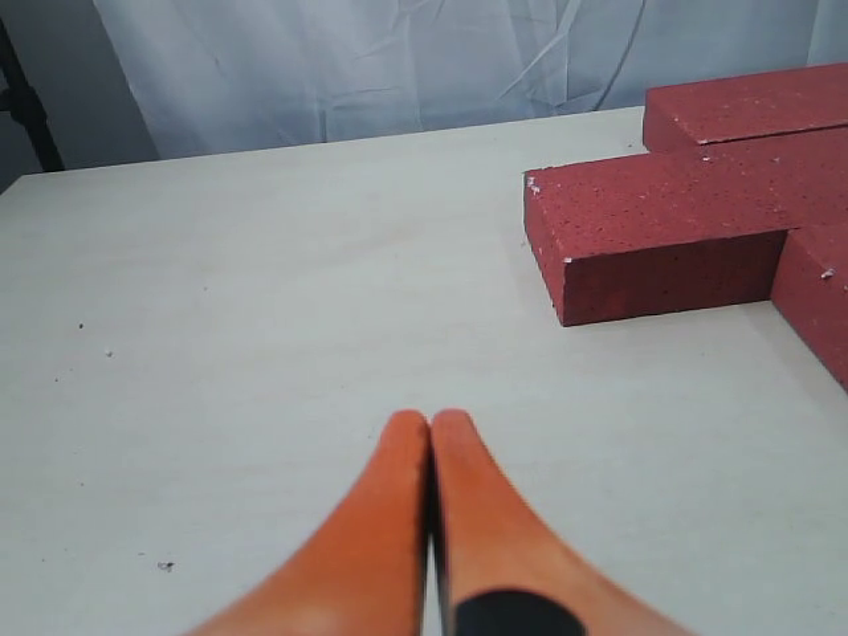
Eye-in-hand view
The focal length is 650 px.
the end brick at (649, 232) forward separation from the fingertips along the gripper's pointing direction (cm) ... 27.6
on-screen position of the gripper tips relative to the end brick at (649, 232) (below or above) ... below
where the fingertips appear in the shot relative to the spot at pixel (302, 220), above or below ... below
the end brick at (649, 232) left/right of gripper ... right
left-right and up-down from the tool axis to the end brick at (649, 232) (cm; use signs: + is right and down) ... (13.4, 3.4)
